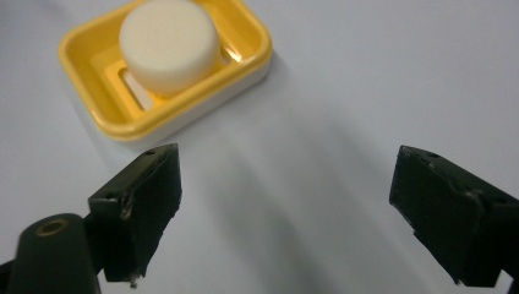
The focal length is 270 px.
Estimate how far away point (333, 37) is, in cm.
23.6
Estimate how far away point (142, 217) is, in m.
0.069
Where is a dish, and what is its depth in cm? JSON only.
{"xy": [92, 110], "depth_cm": 16.2}
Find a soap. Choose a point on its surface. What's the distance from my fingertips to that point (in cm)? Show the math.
Where the fingertips would meet: pixel (280, 162), depth ≈ 11.2 cm
Soap: pixel (169, 43), depth ≈ 16.8 cm
Ahead = object depth - fingertip depth = 16.8 - 11.2 = 5.6 cm
Right of the fingertips ≈ -6.6 cm
Down from the fingertips ≈ -7.2 cm
Distance = sqrt(ahead^2 + right^2 + down^2) = sqrt(5.6^2 + (-6.6)^2 + (-7.2)^2) = 11.3 cm
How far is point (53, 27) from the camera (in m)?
0.224
